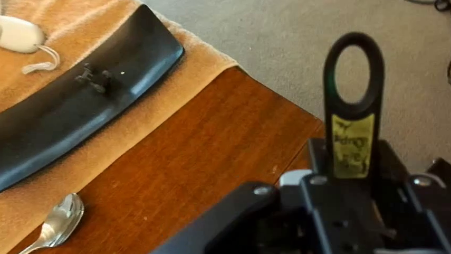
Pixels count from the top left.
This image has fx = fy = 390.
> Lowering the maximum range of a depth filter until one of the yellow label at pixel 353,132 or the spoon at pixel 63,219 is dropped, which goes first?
the spoon
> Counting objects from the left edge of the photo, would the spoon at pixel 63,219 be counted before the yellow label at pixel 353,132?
yes
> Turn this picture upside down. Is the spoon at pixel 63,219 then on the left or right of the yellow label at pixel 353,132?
right
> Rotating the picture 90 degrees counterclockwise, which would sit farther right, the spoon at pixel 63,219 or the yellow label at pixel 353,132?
the spoon
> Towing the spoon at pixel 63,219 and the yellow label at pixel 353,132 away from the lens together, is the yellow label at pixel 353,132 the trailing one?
yes
